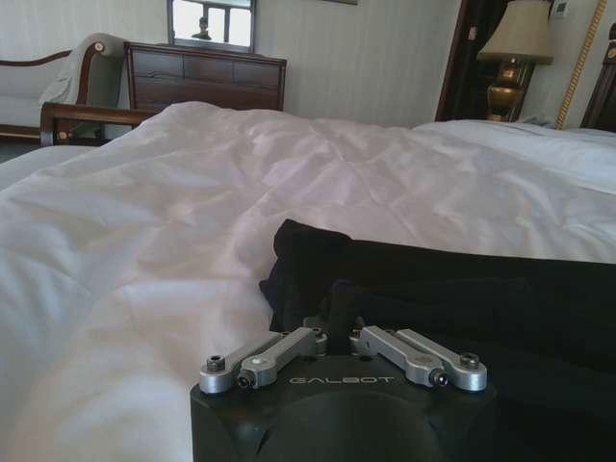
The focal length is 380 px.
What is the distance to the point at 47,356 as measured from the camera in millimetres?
234

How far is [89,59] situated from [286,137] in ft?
7.268

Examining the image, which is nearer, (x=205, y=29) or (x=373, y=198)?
(x=373, y=198)

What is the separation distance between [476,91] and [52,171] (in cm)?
377.3

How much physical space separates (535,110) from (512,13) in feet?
2.045

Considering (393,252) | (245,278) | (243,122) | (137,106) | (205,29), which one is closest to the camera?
(245,278)

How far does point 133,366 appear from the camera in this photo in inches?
9.01

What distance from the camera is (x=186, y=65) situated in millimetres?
2797

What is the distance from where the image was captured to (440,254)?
1.231ft

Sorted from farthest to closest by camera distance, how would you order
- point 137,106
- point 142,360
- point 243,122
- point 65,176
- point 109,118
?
point 137,106
point 109,118
point 243,122
point 65,176
point 142,360

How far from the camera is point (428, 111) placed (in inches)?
147.66

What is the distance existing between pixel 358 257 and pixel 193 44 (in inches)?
133.59

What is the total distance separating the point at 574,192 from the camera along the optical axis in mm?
794

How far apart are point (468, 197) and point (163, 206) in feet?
1.626

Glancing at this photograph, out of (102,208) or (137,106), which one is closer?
(102,208)

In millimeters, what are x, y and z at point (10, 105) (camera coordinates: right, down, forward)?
(-2060, -898, 2586)

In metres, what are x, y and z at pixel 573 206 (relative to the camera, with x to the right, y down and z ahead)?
(0.490, -0.055, 0.703)

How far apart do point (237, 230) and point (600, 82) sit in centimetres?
237.0

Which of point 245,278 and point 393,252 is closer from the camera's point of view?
point 245,278

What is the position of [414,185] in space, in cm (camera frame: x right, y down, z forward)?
(19.0, -9.3, 69.2)

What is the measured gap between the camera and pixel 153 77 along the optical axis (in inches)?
109.73

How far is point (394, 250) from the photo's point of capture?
1.204 ft

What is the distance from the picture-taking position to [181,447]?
0.616ft
